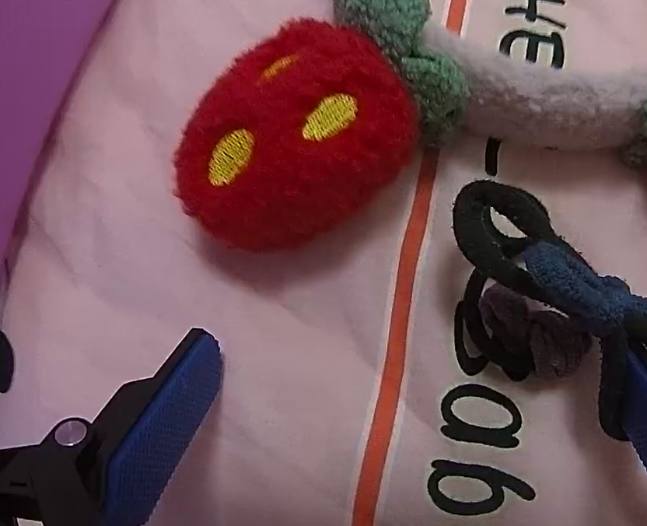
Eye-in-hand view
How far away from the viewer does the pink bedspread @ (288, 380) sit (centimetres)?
12.6 cm
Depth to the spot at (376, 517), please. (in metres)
0.113 m
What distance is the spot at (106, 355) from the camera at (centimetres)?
13.5 cm
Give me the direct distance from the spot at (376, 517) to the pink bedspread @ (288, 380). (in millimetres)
43 mm
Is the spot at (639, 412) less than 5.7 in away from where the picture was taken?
yes
